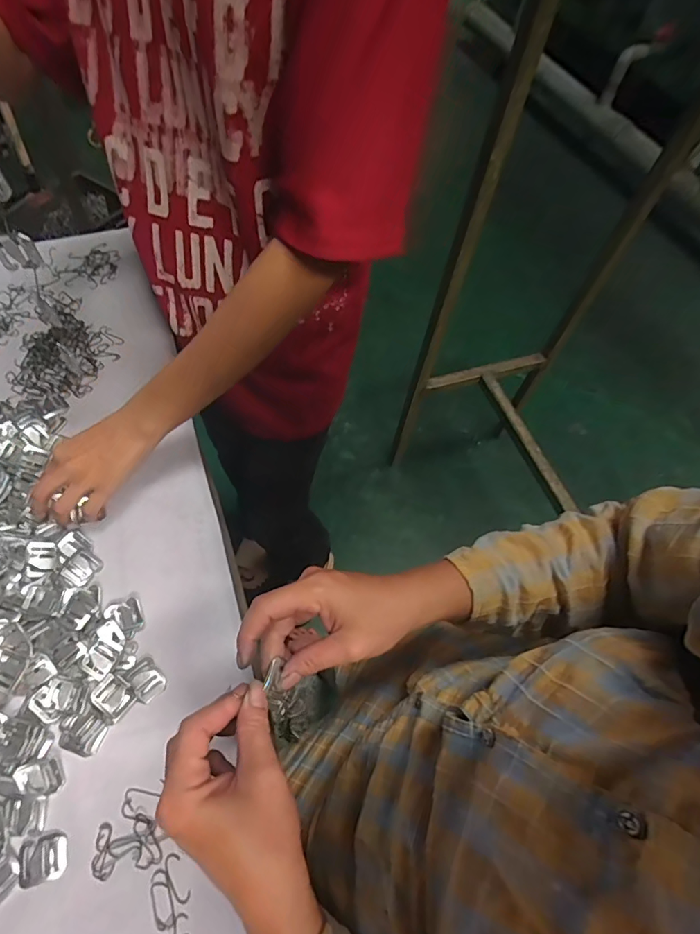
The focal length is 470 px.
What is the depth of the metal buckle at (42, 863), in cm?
36.9
